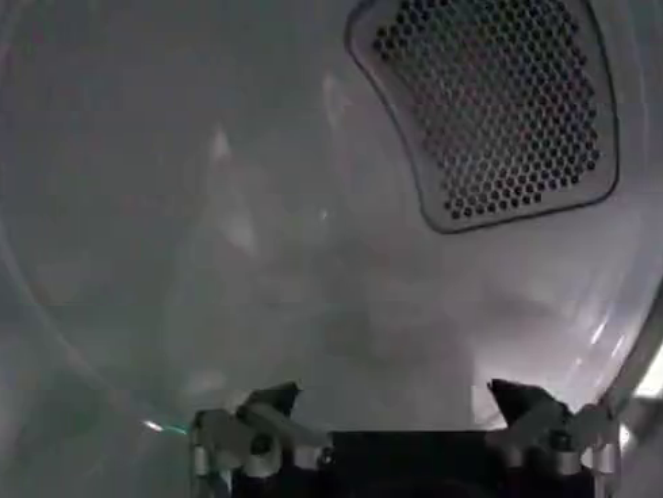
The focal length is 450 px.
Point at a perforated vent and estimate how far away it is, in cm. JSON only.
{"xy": [490, 68], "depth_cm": 33.8}
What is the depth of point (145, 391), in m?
0.351
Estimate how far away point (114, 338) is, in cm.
34.2
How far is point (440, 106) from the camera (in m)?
0.341
